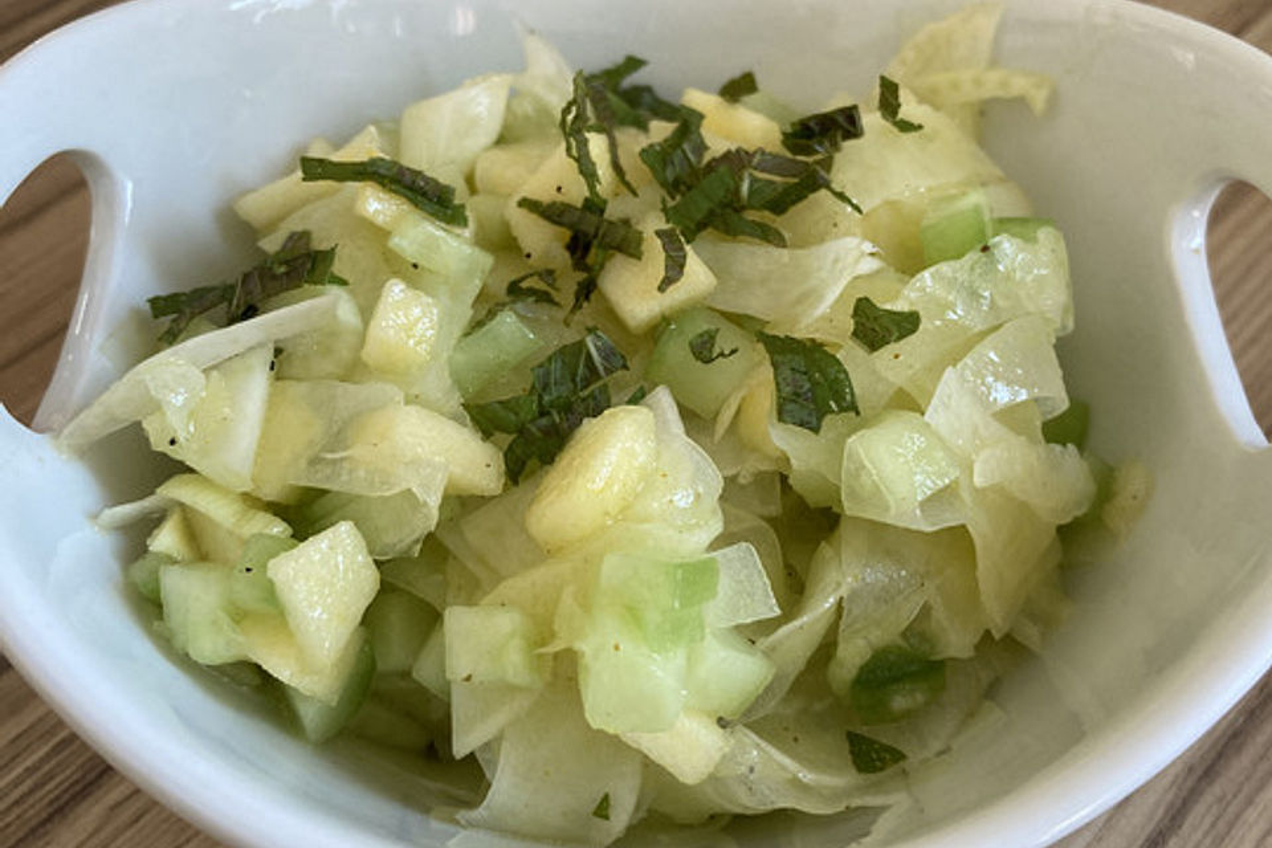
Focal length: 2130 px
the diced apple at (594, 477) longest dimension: 2.3 centimeters.
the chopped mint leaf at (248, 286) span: 2.8 centimeters.
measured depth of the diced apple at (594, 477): 28.2 centimeters.
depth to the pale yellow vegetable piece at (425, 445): 29.1 centimeters.
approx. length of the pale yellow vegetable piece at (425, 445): 2.2 centimeters.
